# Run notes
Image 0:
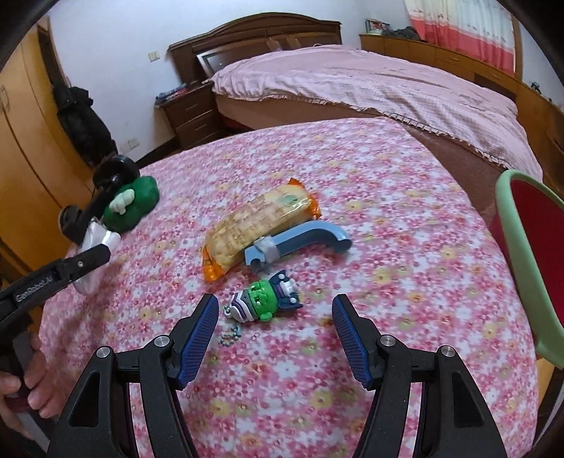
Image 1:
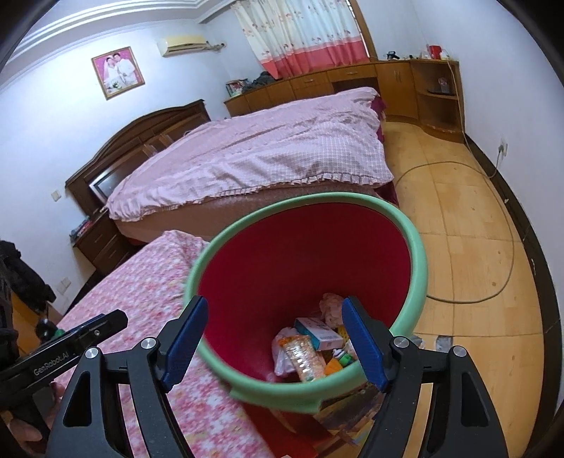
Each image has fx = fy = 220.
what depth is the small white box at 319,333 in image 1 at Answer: 336 millimeters
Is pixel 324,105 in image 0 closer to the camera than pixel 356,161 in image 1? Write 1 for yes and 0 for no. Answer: 0
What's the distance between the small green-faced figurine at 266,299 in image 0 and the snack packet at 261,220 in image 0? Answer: 59 millimeters
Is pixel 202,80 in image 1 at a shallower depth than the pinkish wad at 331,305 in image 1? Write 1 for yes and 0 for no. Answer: 0
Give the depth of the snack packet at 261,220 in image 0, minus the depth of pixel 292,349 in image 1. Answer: -157 millimeters
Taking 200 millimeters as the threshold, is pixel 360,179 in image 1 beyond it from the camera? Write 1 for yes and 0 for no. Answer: 1
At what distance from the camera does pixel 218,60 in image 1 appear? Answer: 2569 millimeters
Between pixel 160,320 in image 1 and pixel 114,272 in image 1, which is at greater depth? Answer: pixel 114,272 in image 1
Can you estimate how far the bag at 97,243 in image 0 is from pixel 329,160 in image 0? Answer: 252 millimeters
